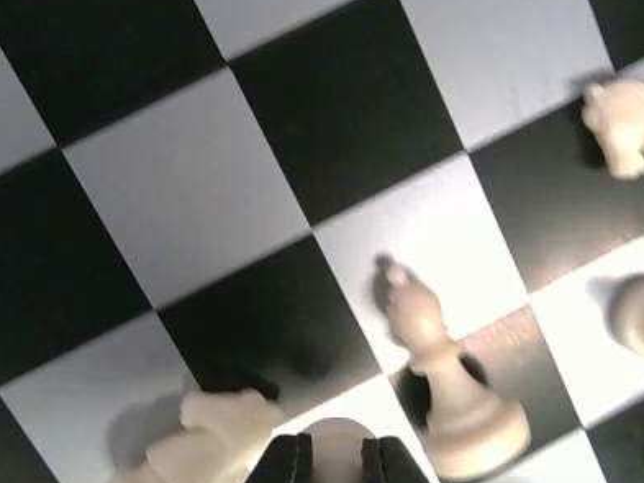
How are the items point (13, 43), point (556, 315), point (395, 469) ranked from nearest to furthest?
point (395, 469), point (13, 43), point (556, 315)

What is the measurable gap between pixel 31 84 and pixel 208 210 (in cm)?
3.5

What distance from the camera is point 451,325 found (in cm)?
12.3

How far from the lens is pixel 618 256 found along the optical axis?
0.12m

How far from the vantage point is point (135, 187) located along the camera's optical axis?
111 millimetres

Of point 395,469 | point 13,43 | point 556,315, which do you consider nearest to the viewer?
point 395,469

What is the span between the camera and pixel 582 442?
0.13m

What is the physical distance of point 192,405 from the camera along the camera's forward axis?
113mm

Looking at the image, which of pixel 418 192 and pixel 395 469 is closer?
pixel 395 469

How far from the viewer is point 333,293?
11.9cm

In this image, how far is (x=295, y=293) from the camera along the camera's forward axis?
11.8 centimetres

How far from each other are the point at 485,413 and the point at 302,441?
0.122 feet

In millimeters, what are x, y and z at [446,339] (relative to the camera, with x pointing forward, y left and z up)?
(114, -22, -18)

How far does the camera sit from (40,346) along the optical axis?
11.4 centimetres

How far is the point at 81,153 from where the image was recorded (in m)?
0.11

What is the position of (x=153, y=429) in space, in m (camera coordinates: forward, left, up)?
(0.119, 0.031, -0.035)

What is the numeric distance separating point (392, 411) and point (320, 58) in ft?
0.22

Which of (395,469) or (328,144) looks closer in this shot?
(395,469)

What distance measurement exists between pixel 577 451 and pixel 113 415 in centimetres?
9.3

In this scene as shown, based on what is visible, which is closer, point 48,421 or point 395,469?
point 395,469

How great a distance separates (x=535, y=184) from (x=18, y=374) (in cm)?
10.0

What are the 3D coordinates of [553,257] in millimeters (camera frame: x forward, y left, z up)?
(123, -45, -3)

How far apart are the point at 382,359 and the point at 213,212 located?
4.2cm
